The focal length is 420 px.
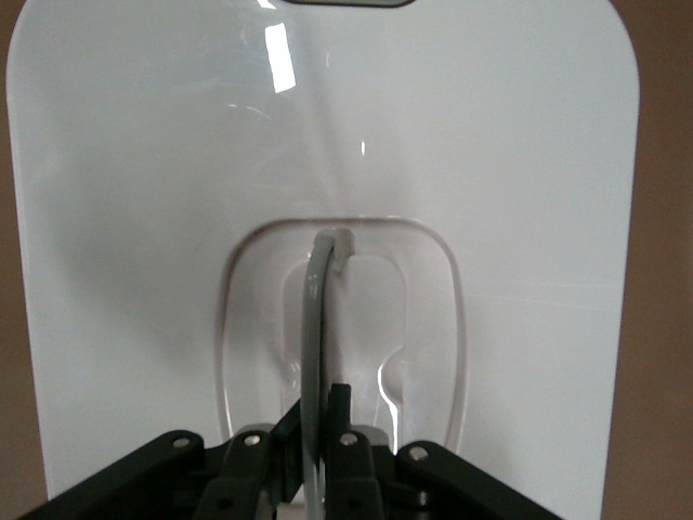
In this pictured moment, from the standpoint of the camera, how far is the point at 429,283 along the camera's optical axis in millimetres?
170

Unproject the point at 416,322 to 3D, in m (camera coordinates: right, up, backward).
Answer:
(0.027, -0.023, -0.171)

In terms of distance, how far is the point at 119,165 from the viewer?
15.0 centimetres

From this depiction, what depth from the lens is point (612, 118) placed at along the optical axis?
0.16 m

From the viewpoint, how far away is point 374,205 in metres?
0.16

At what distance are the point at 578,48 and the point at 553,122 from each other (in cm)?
2.7

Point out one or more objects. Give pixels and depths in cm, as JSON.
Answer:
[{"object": "lid", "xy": [326, 151], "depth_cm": 15.4}]

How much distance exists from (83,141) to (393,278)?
123mm

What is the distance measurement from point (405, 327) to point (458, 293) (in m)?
0.03

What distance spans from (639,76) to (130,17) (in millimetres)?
255

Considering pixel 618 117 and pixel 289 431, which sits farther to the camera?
pixel 618 117

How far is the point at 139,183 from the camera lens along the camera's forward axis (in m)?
0.15

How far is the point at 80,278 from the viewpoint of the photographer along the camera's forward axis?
15.4 centimetres

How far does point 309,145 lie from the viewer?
0.500 ft

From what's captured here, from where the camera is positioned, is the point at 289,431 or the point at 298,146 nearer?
the point at 289,431

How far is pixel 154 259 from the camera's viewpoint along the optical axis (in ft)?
0.52

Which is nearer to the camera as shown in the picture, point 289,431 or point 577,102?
point 289,431

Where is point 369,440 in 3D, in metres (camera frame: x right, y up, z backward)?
(0.005, -0.048, -0.115)
